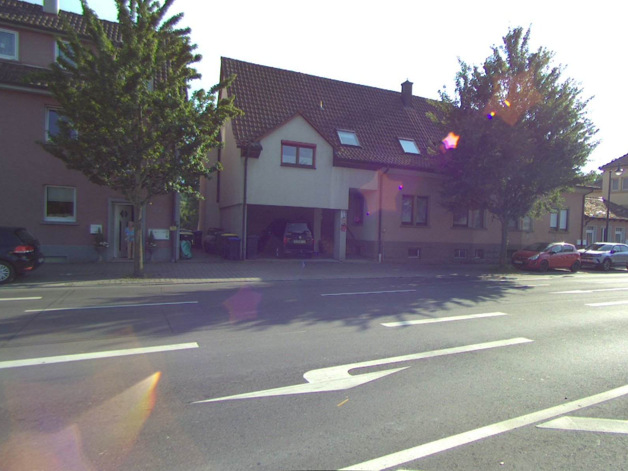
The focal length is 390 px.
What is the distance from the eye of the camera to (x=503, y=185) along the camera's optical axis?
60.1 ft

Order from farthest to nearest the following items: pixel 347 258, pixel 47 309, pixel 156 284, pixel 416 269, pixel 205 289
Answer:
pixel 347 258
pixel 416 269
pixel 156 284
pixel 205 289
pixel 47 309

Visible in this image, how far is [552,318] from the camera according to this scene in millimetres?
7178

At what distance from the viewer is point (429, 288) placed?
10976mm

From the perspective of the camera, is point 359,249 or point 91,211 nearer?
point 91,211

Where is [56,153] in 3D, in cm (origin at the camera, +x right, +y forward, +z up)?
(-773, 1201, 237)

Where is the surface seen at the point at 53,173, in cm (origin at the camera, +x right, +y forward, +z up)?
(-937, 1441, 216)

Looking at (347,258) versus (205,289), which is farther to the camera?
(347,258)

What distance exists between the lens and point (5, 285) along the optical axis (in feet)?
33.5

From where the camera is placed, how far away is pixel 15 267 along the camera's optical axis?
10.7 metres

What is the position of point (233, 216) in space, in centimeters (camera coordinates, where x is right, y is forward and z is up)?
(-372, 1811, 82)

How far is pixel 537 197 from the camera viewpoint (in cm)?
2386

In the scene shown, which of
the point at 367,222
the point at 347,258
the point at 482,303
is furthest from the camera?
the point at 367,222

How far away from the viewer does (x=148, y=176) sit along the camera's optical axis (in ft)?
41.7

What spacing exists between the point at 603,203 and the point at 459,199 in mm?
18777

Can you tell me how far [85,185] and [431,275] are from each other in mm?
13549

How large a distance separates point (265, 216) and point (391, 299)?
14.9m

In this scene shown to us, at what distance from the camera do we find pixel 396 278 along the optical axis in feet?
45.2

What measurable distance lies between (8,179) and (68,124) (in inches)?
160

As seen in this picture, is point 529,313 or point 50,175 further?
point 50,175

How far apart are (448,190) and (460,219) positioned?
173 inches

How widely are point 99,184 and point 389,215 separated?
42.7 feet

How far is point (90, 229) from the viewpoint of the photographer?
48.5 ft
